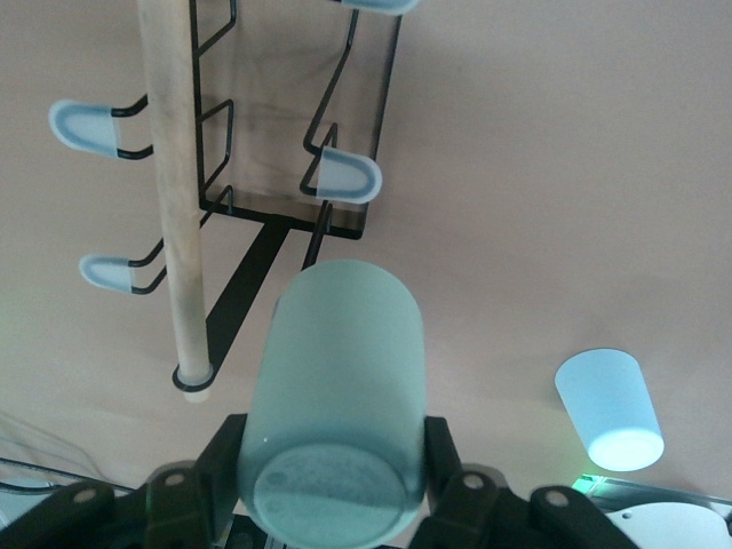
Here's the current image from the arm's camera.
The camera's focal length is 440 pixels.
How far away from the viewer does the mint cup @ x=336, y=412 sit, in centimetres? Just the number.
12.1
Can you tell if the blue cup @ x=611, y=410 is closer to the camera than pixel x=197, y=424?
Yes
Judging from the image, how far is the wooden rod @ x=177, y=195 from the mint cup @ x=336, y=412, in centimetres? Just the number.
9.2
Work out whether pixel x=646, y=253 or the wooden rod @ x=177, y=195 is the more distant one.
pixel x=646, y=253
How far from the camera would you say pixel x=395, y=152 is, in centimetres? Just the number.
31.6
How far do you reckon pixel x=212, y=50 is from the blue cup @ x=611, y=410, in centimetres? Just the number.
40.4
